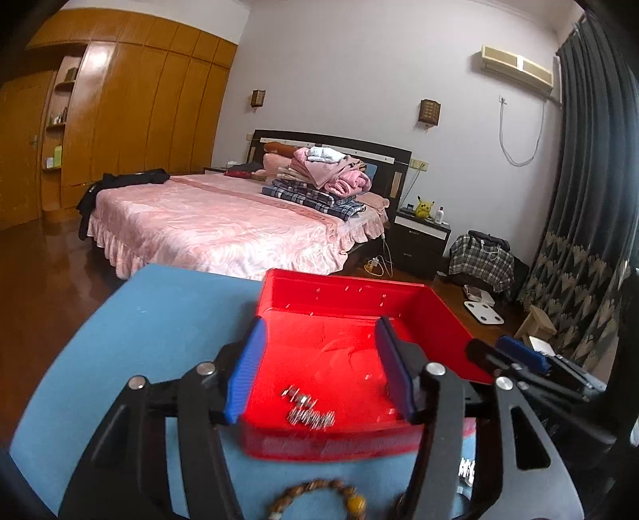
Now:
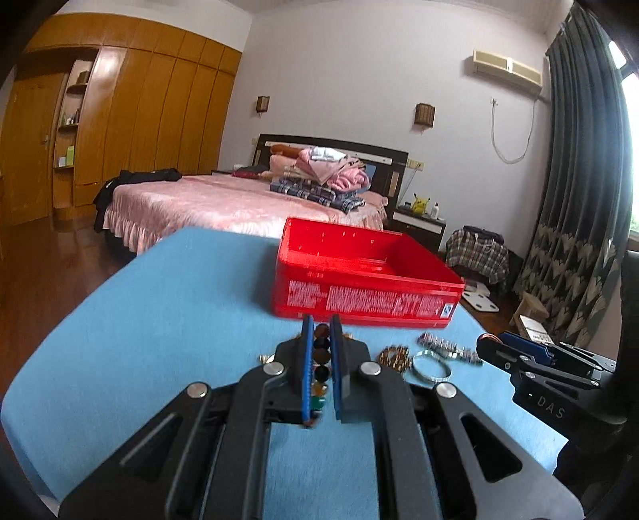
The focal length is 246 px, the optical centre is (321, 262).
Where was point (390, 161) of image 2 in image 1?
[392, 160]
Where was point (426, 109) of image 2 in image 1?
[431, 105]
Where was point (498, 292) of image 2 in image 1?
[502, 301]
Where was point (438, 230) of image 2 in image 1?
[443, 236]
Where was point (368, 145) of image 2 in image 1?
[369, 143]
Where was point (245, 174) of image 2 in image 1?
[238, 172]
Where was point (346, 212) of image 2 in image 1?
[345, 219]
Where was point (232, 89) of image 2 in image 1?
[226, 82]
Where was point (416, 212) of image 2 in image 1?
[420, 215]
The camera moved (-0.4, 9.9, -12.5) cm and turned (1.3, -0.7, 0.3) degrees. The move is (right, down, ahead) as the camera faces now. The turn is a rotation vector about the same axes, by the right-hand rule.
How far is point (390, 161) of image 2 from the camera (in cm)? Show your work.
Match in image 1: (392, 160)
Lens distortion: too large to triangulate
Estimated depth ≈ 225.6 cm
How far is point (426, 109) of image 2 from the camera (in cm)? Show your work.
Match in image 1: (431, 105)
Lens distortion: too large to triangulate
Estimated depth ≈ 192.0 cm
